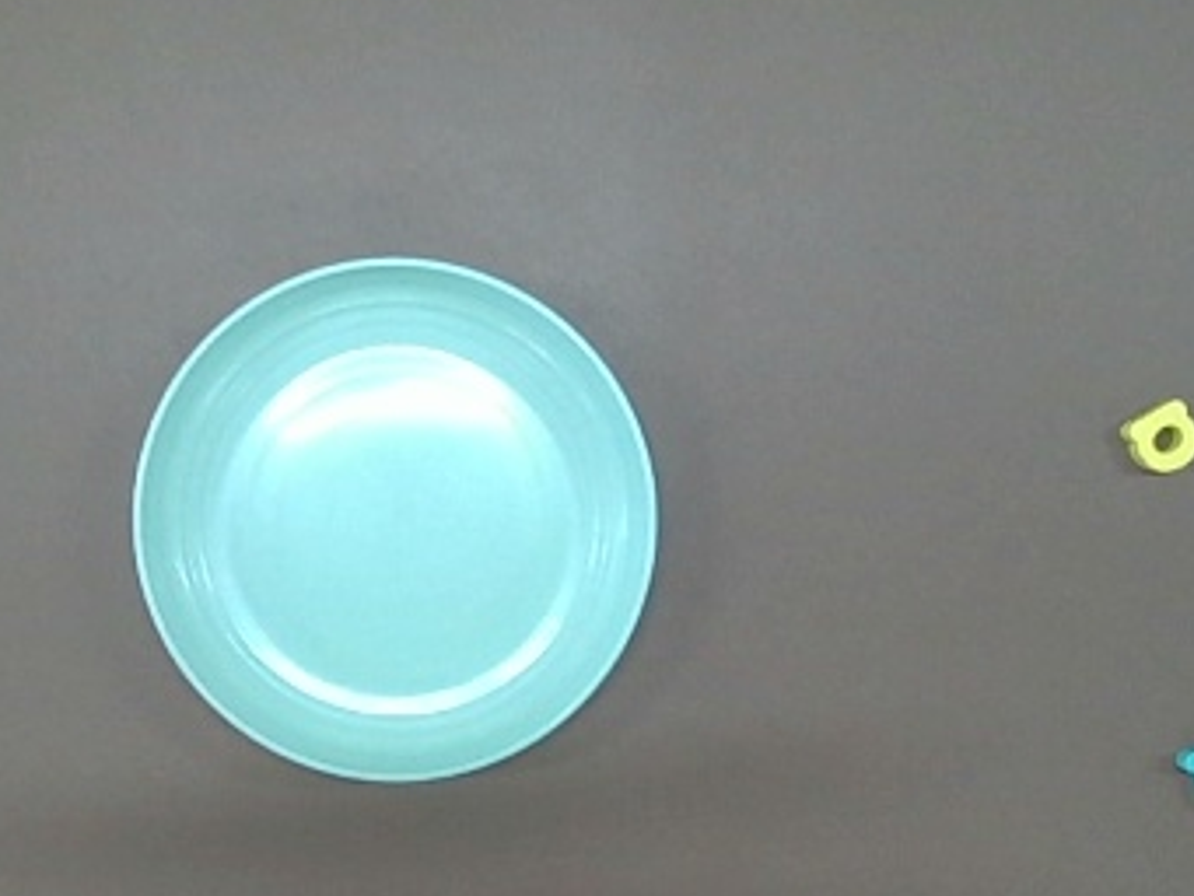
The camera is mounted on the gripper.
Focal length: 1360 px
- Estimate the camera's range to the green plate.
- 53.0cm
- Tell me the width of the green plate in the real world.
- 19.6cm
